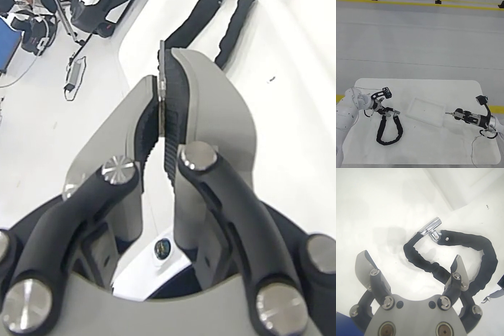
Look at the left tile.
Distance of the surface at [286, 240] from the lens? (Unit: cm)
around 8.3 cm
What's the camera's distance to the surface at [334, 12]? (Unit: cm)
around 34.4 cm
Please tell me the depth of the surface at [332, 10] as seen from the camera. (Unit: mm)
around 347 mm
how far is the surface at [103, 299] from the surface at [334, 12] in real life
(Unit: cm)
around 38.1 cm
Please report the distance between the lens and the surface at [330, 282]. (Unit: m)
around 0.074 m
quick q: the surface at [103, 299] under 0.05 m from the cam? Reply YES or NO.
NO
